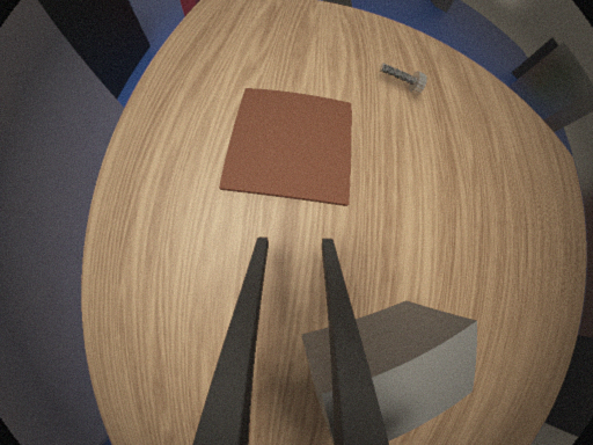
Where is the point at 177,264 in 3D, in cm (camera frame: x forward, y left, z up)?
(12.9, 7.8, -2.8)

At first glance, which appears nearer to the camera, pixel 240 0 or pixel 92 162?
pixel 240 0

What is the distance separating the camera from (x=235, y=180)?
0.135 m

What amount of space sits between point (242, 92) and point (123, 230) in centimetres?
14.1

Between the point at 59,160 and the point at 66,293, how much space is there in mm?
315

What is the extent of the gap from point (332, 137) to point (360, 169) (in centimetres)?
3.0

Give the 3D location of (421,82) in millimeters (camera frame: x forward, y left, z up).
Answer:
(149, -112, 126)

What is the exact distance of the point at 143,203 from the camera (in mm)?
132

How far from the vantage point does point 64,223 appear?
1.005ft

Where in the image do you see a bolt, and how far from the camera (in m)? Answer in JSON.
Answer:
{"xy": [412, 80], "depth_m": 0.155}

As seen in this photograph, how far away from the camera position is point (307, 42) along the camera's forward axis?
0.168m

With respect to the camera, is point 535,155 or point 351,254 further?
point 535,155

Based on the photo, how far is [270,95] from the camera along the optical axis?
14.7cm

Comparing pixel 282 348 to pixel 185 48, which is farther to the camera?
pixel 185 48

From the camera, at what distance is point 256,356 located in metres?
0.125

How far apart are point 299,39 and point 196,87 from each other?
0.369 feet

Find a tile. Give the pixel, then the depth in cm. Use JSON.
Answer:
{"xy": [290, 147], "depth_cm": 14.2}

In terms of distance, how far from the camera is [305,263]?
13.7 centimetres

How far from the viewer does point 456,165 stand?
161 millimetres

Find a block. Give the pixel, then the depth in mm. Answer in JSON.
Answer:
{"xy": [404, 363], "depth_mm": 67}
